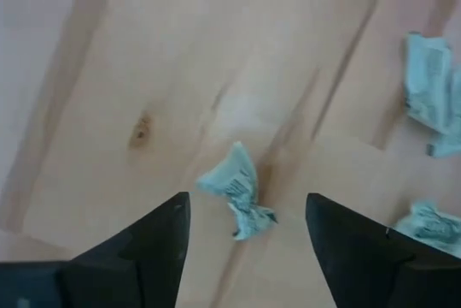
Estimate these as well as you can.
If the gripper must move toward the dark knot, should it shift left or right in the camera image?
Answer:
Left.
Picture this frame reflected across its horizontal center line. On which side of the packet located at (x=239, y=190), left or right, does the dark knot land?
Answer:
Left.
